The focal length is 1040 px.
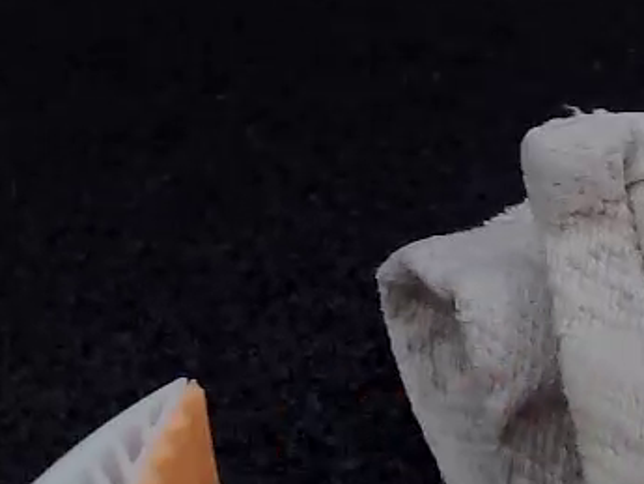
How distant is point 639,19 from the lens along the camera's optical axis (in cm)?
21.0

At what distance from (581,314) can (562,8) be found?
0.11m

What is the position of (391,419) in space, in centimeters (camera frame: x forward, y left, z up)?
(15.9, -1.1, -2.8)

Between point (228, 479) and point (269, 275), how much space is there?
38 millimetres

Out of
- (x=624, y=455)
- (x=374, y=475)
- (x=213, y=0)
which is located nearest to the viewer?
(x=624, y=455)

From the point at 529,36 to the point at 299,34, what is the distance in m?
0.05

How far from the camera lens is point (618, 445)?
11.7cm

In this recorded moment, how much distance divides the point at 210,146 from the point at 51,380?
0.06m

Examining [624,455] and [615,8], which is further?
[615,8]

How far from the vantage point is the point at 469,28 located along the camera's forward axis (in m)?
0.21

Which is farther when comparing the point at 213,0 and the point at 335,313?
the point at 213,0

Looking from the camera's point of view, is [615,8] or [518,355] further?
[615,8]

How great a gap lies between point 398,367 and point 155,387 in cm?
4.0

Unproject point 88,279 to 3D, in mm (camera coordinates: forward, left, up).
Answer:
(180, 43, -7)

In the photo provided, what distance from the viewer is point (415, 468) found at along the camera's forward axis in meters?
0.15

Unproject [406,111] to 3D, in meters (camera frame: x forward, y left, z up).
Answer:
(0.198, -0.016, 0.025)

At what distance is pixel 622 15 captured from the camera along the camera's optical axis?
0.21 m

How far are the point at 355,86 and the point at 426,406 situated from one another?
0.242 ft

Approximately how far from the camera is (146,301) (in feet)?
0.58

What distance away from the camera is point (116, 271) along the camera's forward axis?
18.1 centimetres

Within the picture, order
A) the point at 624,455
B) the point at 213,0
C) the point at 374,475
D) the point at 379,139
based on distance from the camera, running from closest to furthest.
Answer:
1. the point at 624,455
2. the point at 374,475
3. the point at 379,139
4. the point at 213,0

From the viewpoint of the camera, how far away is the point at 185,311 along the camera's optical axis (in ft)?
0.57

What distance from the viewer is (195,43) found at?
215 millimetres
